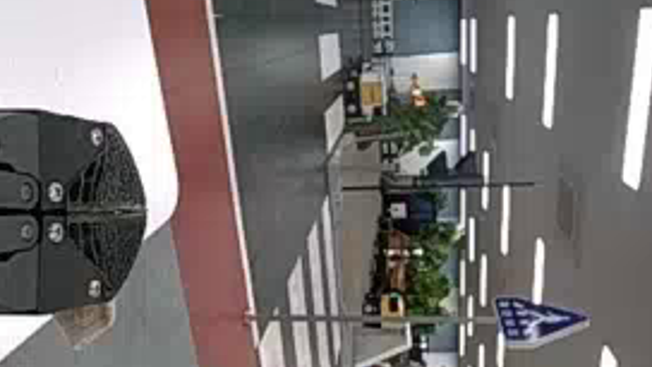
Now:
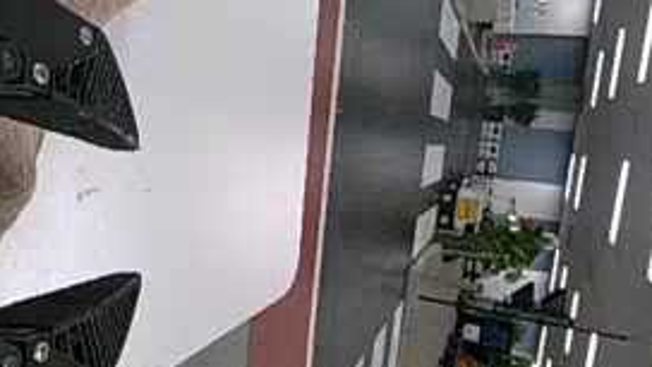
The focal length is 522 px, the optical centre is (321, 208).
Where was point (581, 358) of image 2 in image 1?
[498, 210]
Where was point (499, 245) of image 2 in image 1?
[408, 122]
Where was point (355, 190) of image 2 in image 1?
[255, 96]
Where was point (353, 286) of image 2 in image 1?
[275, 193]
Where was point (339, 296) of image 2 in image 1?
[262, 205]
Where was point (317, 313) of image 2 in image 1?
[244, 226]
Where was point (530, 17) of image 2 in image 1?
out of view
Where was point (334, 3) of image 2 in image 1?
out of view
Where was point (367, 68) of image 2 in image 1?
out of view
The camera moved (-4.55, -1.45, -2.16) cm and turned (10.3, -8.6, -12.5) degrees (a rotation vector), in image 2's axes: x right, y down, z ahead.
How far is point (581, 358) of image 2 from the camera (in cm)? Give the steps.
In image 1: (498, 210)
Lens distortion: small
With the camera's turn undone = (498, 210) rotated by (-10.3, 8.6, 12.5) degrees = (580, 359)
Parallax in x = 580 - 581 = -1 px, too small to triangulate
Estimated depth ~ 847.0 cm
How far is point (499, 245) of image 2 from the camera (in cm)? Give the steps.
In image 1: (408, 122)
Lens distortion: small
With the camera's turn undone = (408, 122) rotated by (-10.3, 8.6, 12.5) degrees = (496, 245)
Parallax in x = 496 - 499 = -3 px, too small to triangulate
Estimated depth ~ 844.1 cm
